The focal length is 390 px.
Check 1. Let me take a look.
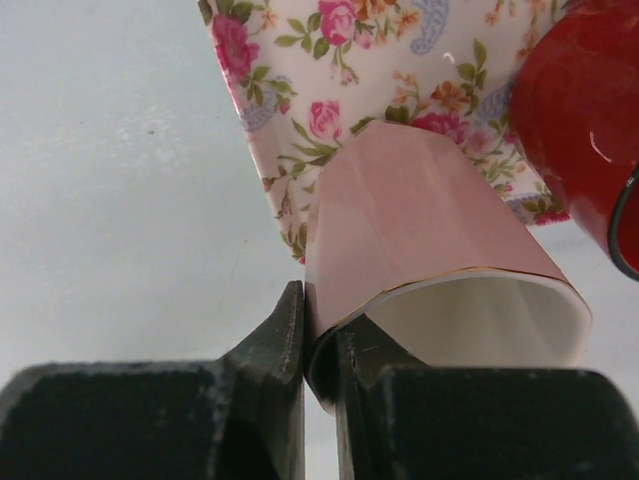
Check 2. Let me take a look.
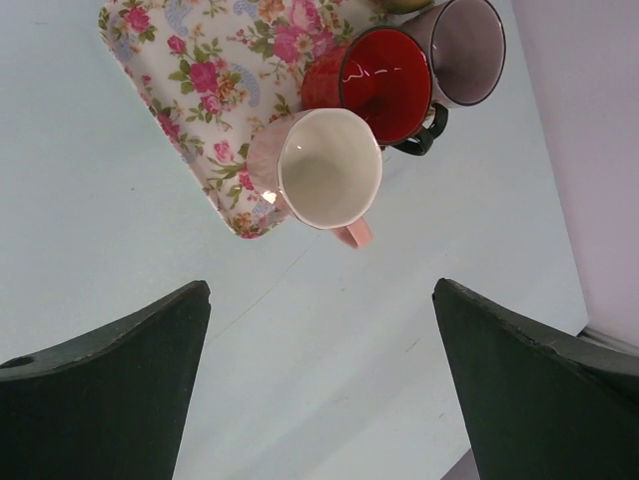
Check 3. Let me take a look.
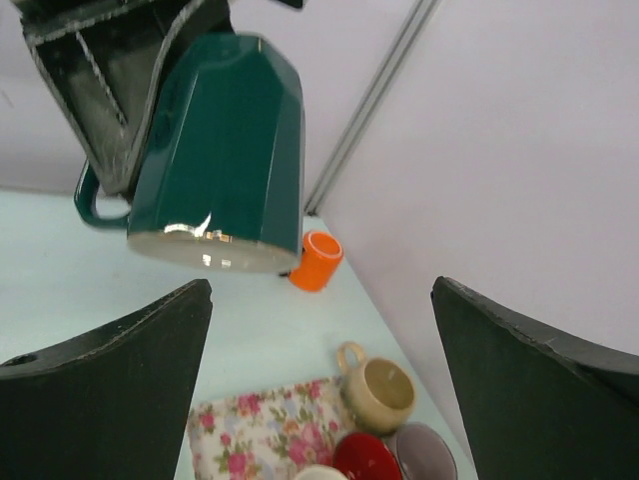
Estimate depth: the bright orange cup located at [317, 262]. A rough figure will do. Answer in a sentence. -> In this image, the depth of the bright orange cup located at [317, 262] is roughly 69 cm.
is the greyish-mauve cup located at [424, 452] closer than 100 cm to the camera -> Yes.
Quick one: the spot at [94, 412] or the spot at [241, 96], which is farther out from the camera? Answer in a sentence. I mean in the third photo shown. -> As for the spot at [241, 96] and the spot at [94, 412], the farther away is the spot at [241, 96].
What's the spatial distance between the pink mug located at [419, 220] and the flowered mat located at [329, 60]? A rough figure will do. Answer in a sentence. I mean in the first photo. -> The real-world distance between the pink mug located at [419, 220] and the flowered mat located at [329, 60] is approximately 10 cm.
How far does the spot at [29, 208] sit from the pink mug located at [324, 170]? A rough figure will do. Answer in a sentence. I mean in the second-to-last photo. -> The distance of the pink mug located at [324, 170] from the spot at [29, 208] is about 23 cm.
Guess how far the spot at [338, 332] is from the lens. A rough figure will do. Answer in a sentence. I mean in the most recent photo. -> The depth of the spot at [338, 332] is 69 cm.
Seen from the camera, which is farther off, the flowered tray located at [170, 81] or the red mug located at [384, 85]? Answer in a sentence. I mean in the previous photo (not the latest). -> Of the flowered tray located at [170, 81] and the red mug located at [384, 85], the one sitting further away is the red mug.
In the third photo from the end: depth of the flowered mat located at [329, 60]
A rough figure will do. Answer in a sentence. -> The camera sees the flowered mat located at [329, 60] at a depth of 16 cm.
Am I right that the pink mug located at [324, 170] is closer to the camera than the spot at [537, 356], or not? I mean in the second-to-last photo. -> No.
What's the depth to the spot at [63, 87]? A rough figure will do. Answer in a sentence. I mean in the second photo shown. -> The spot at [63, 87] sits 29 cm from the camera.
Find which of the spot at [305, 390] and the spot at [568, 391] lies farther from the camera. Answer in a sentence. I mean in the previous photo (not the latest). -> Between the spot at [568, 391] and the spot at [305, 390], the one that lies farther from the camera is the spot at [305, 390].
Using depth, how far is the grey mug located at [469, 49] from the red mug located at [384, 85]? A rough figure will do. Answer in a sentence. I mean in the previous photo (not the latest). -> Measured in 3D, the distance from the grey mug located at [469, 49] to the red mug located at [384, 85] is 8 cm.
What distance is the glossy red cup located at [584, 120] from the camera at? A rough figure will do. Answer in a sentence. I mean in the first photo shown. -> Looking through the camera, the glossy red cup located at [584, 120] is about 13 cm away.
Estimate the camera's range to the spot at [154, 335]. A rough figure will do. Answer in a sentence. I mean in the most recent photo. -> The depth at the spot at [154, 335] is 10 cm.
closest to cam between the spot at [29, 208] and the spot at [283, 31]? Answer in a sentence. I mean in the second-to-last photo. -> Between the spot at [29, 208] and the spot at [283, 31], the one closer to the camera is the spot at [29, 208].
